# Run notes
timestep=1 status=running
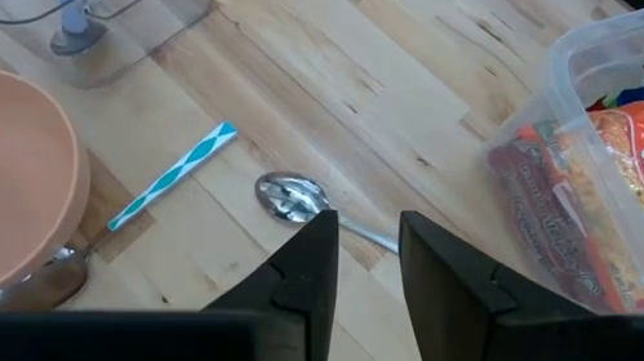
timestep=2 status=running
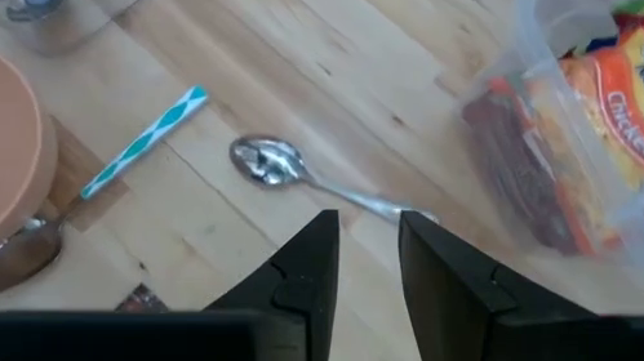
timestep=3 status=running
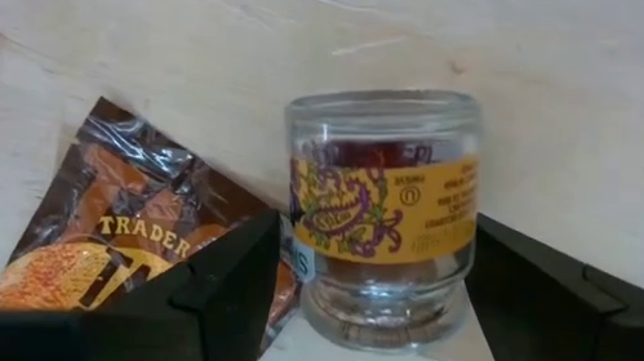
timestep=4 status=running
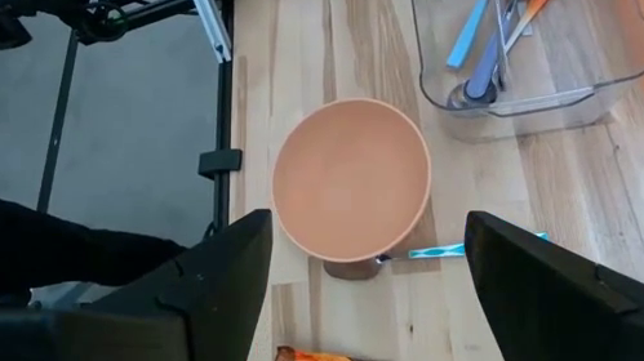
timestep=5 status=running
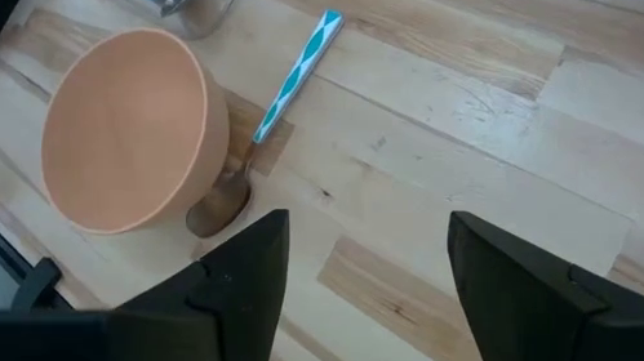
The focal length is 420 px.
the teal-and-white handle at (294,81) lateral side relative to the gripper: Left
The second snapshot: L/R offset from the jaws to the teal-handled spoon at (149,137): 15.2 cm to the left
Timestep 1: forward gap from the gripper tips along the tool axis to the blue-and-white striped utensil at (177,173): 20.5 cm
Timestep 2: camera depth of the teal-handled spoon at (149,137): 32.1 cm
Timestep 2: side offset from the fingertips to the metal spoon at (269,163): 6.2 cm to the left
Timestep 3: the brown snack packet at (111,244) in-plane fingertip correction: 7.5 cm to the left; 1.1 cm down
